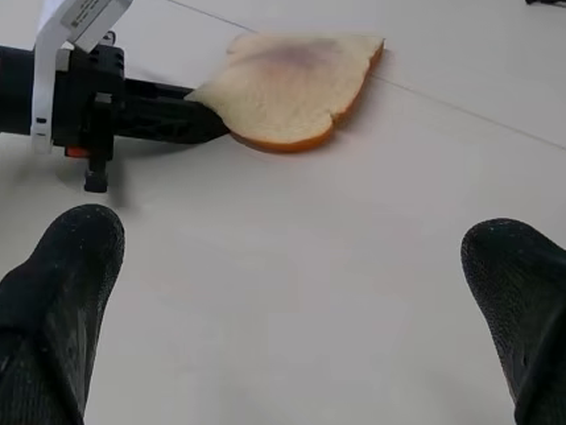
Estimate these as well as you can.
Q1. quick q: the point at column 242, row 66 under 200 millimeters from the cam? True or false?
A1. False

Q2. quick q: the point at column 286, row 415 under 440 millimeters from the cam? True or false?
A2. True

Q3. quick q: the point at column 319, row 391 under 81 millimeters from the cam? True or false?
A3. False

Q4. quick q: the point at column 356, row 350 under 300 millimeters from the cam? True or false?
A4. True

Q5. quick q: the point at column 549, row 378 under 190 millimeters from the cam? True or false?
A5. True

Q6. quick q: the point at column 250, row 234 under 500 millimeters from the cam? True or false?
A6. True

